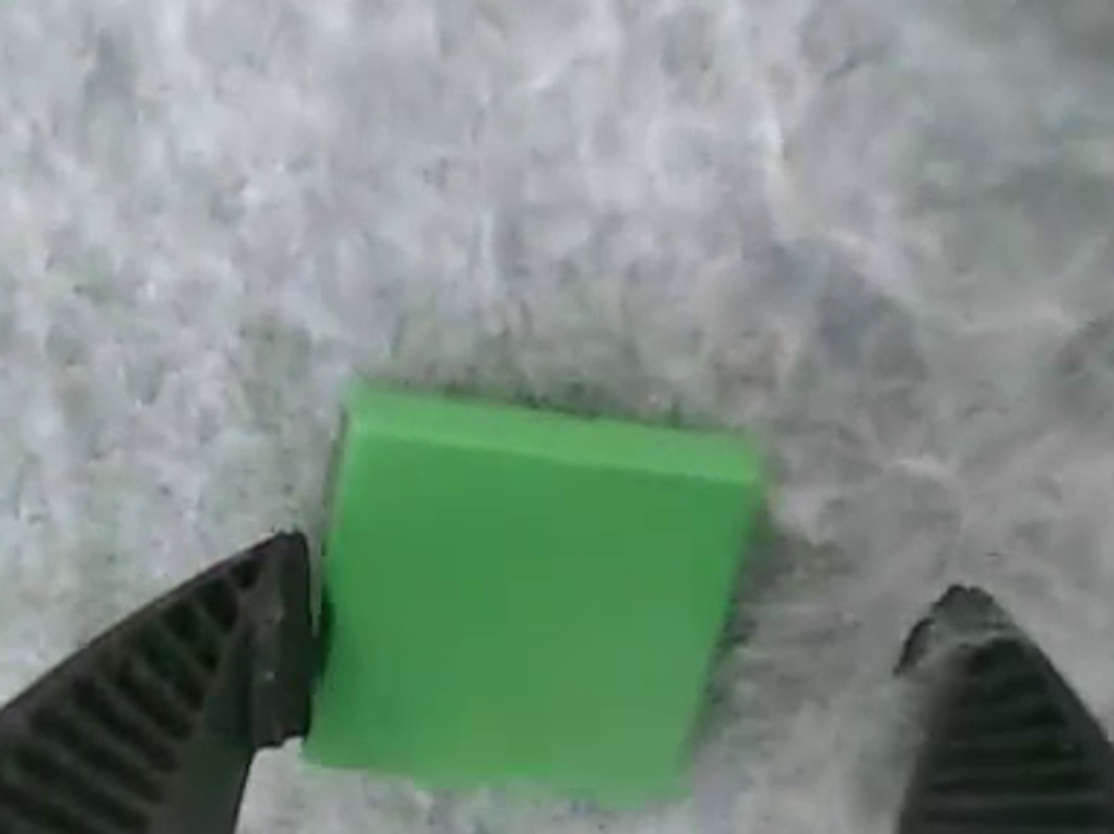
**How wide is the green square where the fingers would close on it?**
36 millimeters

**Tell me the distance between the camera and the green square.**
113 millimeters

